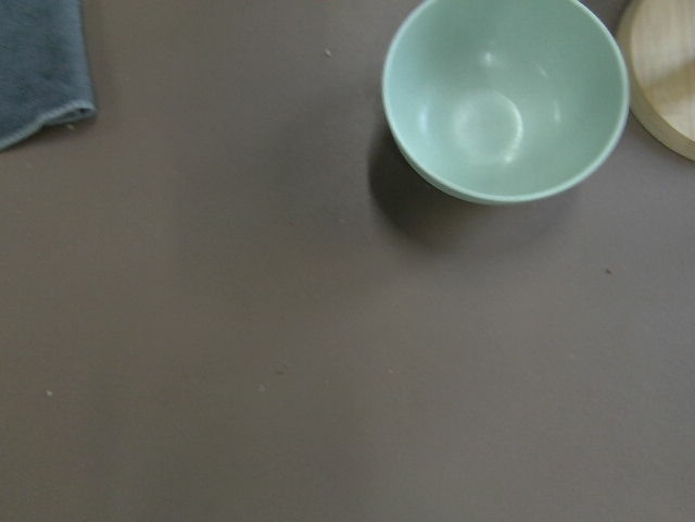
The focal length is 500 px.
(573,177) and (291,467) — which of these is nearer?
(573,177)

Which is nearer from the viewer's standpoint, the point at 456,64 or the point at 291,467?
the point at 291,467

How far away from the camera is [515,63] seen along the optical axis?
317mm

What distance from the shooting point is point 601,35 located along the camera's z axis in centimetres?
28.0

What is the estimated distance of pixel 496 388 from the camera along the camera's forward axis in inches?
11.90

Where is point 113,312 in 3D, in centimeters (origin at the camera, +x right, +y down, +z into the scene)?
(-14.8, 3.3, 31.5)

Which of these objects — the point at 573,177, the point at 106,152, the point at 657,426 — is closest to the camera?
the point at 573,177

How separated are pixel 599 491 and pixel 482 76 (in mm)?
261

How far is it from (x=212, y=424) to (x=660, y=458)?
0.873 ft

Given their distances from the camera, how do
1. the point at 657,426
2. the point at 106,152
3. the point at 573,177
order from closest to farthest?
the point at 573,177
the point at 657,426
the point at 106,152

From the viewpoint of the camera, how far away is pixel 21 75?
334mm

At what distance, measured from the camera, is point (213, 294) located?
31.6cm

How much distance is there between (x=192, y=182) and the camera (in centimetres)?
32.8

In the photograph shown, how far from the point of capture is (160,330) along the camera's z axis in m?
0.313

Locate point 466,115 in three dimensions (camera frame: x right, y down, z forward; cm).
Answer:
(7.6, -9.2, 32.3)

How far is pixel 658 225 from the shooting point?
31.6 cm

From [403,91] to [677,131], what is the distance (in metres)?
0.176

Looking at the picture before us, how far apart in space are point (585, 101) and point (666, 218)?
0.095 metres

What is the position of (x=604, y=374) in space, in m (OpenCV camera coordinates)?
(0.154, 0.069, 0.302)

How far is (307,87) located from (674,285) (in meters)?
0.266

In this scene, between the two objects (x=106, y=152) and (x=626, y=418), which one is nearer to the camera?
(x=626, y=418)

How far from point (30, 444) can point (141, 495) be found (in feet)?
0.248

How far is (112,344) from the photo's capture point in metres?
0.312
